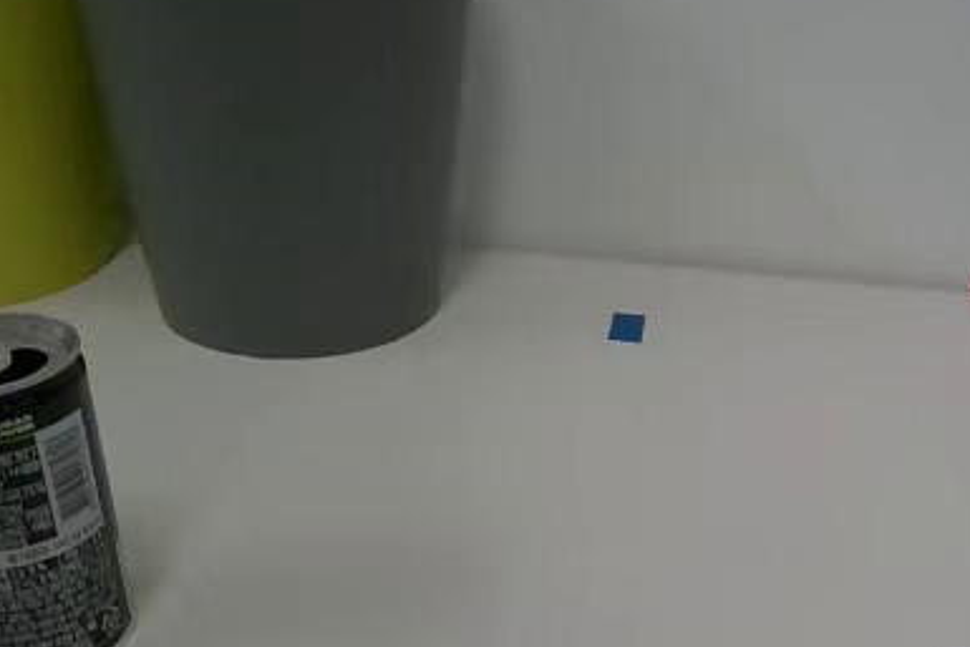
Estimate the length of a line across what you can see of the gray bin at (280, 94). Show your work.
Physical span ≈ 16.5 cm
Edges: (104, 97), (453, 119)
Span in pixels = √((453 − 104)² + (119 − 97)²) = 350 px
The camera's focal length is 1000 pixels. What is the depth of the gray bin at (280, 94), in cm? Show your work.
Distance from the camera = focal length × physical span / span in pixels = 1000 × 16.5 / 350 = 47.1 cm
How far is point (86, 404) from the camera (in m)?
0.287
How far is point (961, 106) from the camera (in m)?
0.596
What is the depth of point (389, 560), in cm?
37.1
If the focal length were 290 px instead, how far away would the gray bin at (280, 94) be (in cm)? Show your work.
Distance from the camera = focal length × physical span / span in pixels = 290 × 16.5 / 350 = 13.7 cm
